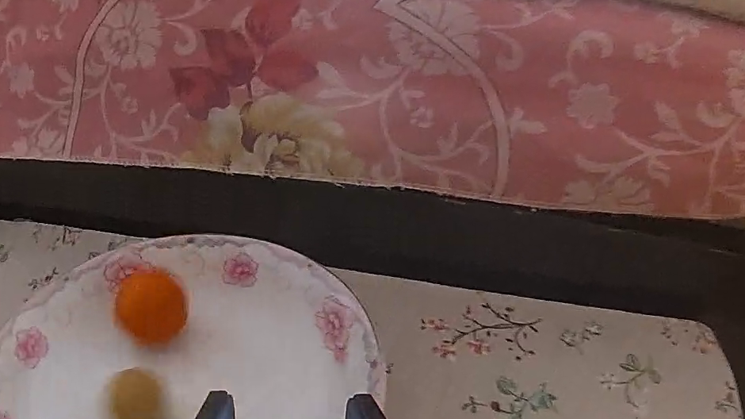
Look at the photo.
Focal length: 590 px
How wide does the hand have to open to take the small orange @ 148,301?
1. 18 millimeters
2. 34 millimeters
3. 10 millimeters
Answer:
2
Estimate the distance from the camera to the white floral plate @ 276,333.
1. 278 millimeters
2. 195 millimeters
Answer:
1
